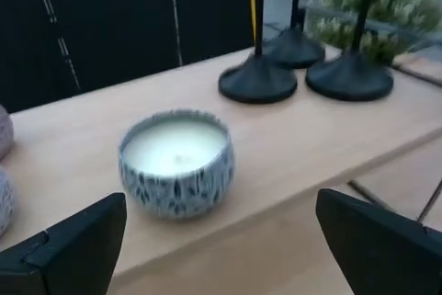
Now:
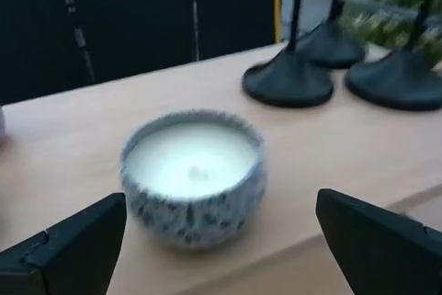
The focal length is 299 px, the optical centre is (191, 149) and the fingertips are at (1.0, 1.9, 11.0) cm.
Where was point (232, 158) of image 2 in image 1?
[208, 145]
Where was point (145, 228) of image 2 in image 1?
[143, 204]
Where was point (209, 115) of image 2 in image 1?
[187, 113]
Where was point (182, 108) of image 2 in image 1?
[165, 109]
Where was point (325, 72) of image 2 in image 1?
[288, 72]
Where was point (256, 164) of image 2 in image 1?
[226, 147]
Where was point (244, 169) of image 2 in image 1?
[216, 152]
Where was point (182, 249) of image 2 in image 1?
[173, 220]
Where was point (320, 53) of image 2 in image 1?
[285, 56]
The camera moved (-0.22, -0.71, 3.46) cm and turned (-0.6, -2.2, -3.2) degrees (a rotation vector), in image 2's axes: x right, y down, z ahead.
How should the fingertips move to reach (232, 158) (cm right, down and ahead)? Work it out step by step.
Match in image 1: (208, 145)
Lens distortion: small
Corrected for the turn = (208, 145) rotated by (0.6, 2.2, 3.2) degrees = (220, 143)
Parallax in y = 143 − 158 = -15 px
Pixels from centre = 143 − 149 = -6 px
Depth = (focal length × move down − pixels from centre × move ahead) / parallax = (299 × (-0.71) − (-6) × 3.46) / (-15) = (-212.29 − (-20.76)) / (-15) = -191.53 / (-15) = 12.8 cm
Right of the camera = (x − centre x) × depth / focal length = (232 − 191) × 12.8 / 299 = 1.8 cm
Down from the camera = (y − centre y) × depth / focal length = (158 − 149) × 12.8 / 299 = 0.4 cm
Offset = (right, down, depth) − fingertips = (1.8, 0.4, 12.8) − (1.0, 1.9, 11.0) = (0.8, -1.5, 1.8) cm
Between the fingers? no
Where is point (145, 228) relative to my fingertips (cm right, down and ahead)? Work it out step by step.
Match in image 1: (143, 204)
Lens distortion: small
Corrected for the turn = (143, 204) rotated by (0.6, 2.2, 3.2) degrees = (152, 198)
Parallax in y = 198 − 228 = -30 px
Pixels from centre = 198 − 149 = 49 px
Depth = (focal length × move down − pixels from centre × move ahead) / parallax = (299 × (-0.71) − 49 × 3.46) / (-30) = (-212.29 − 169.54) / (-30) = -381.83 / (-30) = 12.7 cm
Right of the camera = (x − centre x) × depth / focal length = (145 − 191) × 12.7 / 299 = -2.0 cm
Down from the camera = (y − centre y) × depth / focal length = (228 − 149) × 12.7 / 299 = 3.4 cm
Offset = (right, down, depth) − fingertips = (-2.0, 3.4, 12.7) − (1.0, 1.9, 11.0) = (-3.0, 1.5, 1.7) cm
Between the fingers? no
